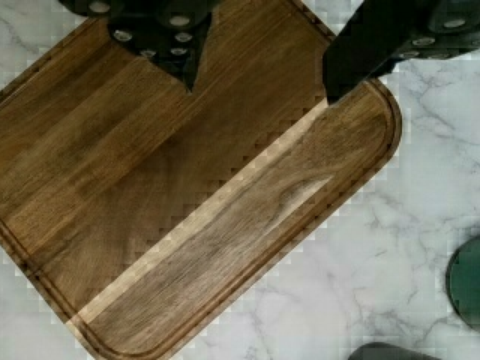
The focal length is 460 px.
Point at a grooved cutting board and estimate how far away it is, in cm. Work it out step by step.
Location: (146, 189)
Endpoints: (27, 273), (319, 22)
Size in pixels = √((319 - 27)² + (273 - 22)²) = 385 px
Real size ≈ 39.1 cm
Depth = focal length · real size / size in pixels = 460 · 39.1 / 385 = 46.7 cm
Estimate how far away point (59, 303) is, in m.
0.446
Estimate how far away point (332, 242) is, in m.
0.462
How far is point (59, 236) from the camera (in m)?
0.455
